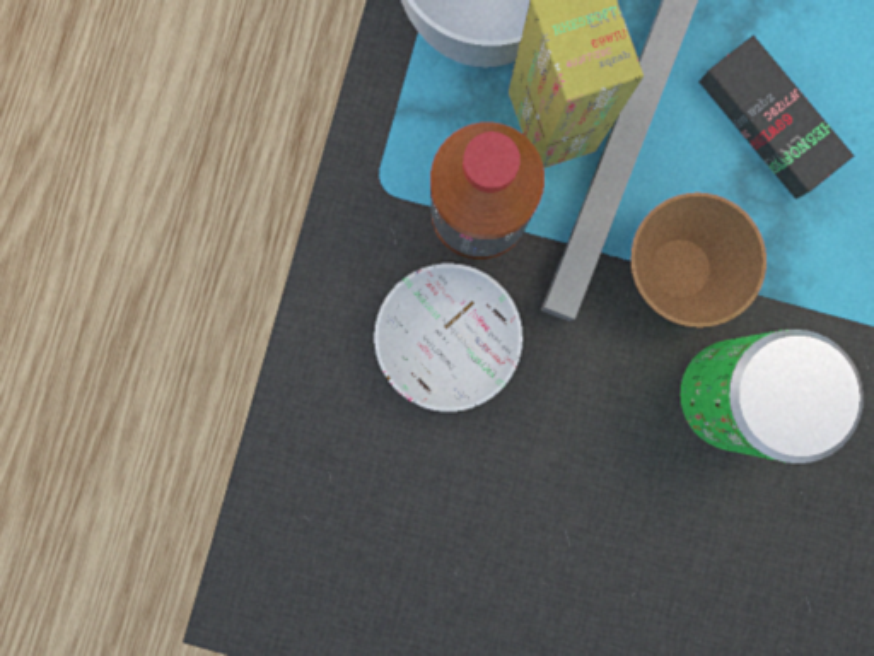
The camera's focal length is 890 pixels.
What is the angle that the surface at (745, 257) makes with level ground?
65 degrees.
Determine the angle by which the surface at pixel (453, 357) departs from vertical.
90 degrees.
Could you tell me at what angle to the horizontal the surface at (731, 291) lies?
63 degrees.
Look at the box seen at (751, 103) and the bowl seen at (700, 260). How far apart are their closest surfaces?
2.1 in.
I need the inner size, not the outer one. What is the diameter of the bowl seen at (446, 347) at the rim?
3.6 in.
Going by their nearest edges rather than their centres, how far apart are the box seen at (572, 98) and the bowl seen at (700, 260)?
2.2 in.
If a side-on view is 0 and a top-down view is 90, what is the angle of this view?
86 degrees.
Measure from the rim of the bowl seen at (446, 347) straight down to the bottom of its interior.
0.9 in.
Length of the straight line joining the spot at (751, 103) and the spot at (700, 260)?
4.2 in.
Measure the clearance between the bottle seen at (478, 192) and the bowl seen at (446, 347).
0.4 in.
